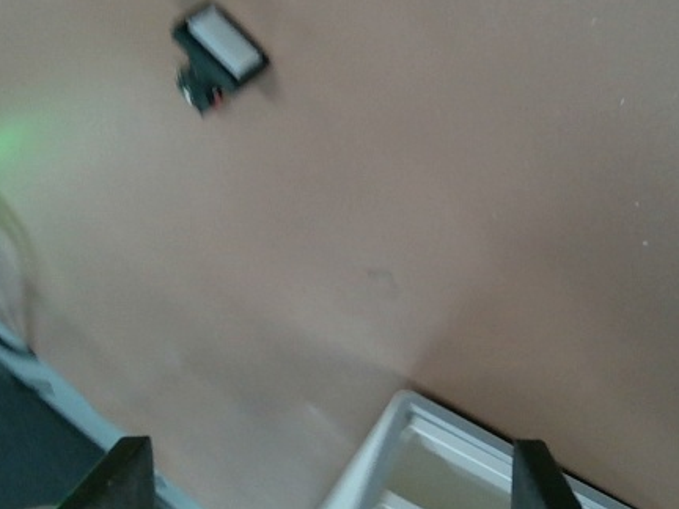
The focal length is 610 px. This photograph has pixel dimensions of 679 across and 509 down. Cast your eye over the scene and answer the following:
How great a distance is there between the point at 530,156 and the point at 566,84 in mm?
45

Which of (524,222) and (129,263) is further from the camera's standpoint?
(129,263)

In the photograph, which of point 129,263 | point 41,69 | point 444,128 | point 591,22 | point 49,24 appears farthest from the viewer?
point 129,263

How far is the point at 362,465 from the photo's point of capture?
0.470 m

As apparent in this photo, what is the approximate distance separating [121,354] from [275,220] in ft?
1.014

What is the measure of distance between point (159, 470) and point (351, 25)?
654mm

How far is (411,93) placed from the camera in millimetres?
340

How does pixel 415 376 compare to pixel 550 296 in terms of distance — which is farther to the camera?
pixel 415 376

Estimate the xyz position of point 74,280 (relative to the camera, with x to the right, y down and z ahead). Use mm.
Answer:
(-259, 25, 610)

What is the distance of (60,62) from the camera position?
0.443 metres

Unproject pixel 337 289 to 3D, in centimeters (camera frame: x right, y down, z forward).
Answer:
(-0.1, 2.6, 45.9)

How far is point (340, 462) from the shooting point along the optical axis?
23.54 inches

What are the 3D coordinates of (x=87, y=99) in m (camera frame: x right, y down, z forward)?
(-0.185, -0.114, 0.454)

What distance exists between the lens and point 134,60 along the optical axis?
0.413 m

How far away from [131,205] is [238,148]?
0.445ft

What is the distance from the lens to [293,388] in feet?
1.837

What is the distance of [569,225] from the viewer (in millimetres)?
345

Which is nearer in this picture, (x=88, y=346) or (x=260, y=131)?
(x=260, y=131)

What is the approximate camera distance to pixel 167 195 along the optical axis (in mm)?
479

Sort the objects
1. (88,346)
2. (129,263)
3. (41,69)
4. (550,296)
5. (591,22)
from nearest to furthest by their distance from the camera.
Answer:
1. (591,22)
2. (550,296)
3. (41,69)
4. (129,263)
5. (88,346)

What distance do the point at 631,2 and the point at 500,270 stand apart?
0.175 m

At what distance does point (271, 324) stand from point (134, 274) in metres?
0.141

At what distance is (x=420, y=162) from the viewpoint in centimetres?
36.4
